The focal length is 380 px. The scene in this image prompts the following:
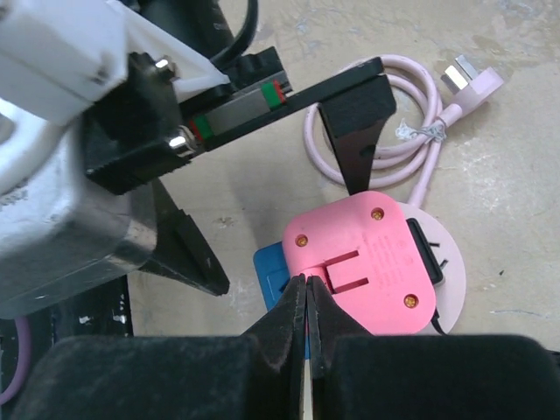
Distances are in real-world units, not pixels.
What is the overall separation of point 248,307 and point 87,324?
5.27 inches

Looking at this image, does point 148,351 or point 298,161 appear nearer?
point 148,351

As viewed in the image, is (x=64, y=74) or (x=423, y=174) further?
(x=423, y=174)

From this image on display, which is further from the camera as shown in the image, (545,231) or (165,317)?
(165,317)

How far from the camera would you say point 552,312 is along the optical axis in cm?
22.4

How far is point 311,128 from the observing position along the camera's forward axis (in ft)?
0.99

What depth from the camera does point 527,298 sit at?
0.23 metres

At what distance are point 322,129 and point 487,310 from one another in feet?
0.59

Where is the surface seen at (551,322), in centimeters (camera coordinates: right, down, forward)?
(17.1, 7.1, 22.3)

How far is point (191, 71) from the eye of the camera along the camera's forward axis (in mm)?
106

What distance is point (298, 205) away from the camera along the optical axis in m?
0.29

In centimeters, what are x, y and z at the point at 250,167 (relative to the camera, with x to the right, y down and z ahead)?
(-2.3, -3.4, 31.3)

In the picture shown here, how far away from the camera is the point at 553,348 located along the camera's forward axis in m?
0.22

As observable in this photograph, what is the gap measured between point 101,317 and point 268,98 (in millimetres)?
267

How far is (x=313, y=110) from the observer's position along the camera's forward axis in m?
0.31

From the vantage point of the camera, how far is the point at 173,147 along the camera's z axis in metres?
0.08

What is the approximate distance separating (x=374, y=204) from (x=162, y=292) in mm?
203

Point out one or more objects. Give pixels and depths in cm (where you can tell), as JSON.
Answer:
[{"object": "lilac disc", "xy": [454, 262], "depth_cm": 22.7}, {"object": "pink block", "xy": [361, 262], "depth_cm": 16.2}, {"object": "blue block", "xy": [271, 267], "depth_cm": 19.3}, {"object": "pink coiled cable", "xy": [424, 130]}]
